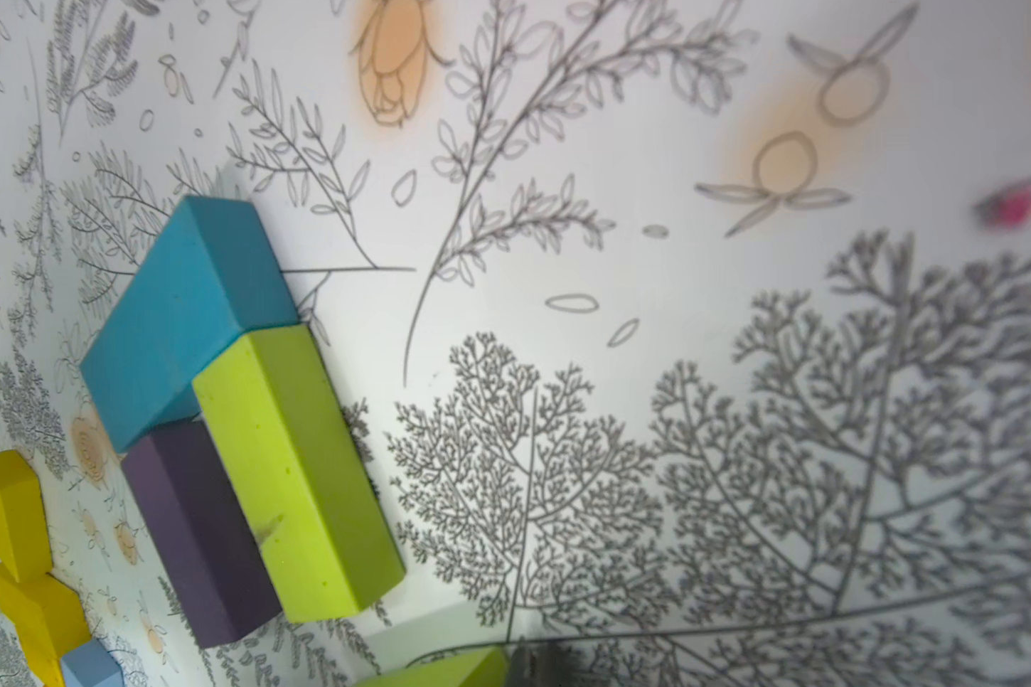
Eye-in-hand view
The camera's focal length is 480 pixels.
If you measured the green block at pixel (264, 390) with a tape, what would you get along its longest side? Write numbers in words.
Six centimetres.
